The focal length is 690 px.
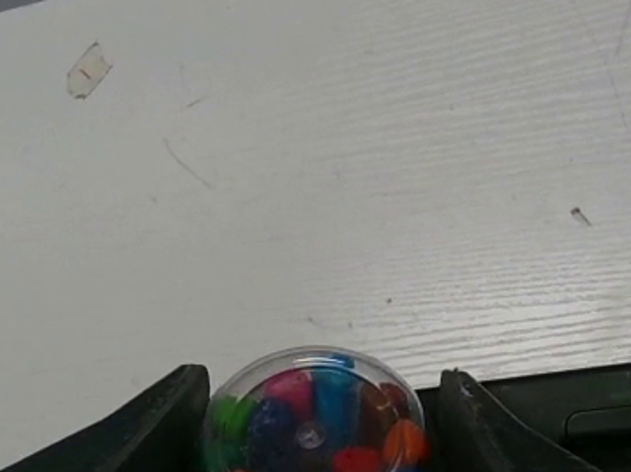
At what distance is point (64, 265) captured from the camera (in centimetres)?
36.3

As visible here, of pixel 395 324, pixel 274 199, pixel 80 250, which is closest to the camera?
pixel 395 324

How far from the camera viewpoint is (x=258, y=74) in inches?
14.07

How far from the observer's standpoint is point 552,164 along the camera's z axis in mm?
300

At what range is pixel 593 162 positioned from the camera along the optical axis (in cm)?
29.5

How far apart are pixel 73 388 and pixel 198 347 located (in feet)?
0.23

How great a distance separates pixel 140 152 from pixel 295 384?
26.1 centimetres

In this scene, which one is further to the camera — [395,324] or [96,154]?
[96,154]

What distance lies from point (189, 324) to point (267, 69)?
0.13 metres

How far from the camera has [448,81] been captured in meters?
0.33

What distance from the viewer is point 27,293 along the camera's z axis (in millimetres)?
365

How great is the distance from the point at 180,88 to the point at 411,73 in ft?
0.40

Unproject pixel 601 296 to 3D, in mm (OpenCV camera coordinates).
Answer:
(118, 25, 279)

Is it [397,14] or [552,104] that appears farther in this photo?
[397,14]

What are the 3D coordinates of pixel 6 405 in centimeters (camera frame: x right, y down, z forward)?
(-15.8, 8.7, 35.2)

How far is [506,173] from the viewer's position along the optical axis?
0.30 meters

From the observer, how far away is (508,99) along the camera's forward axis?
314mm

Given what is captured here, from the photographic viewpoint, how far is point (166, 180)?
358mm

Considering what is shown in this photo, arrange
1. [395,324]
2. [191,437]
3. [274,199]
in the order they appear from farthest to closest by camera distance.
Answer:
[274,199] > [395,324] > [191,437]

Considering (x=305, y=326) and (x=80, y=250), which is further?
(x=80, y=250)

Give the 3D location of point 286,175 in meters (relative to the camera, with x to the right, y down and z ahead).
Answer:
(-0.013, -0.028, 0.338)

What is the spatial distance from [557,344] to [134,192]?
0.719ft

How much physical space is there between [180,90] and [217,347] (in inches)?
5.37
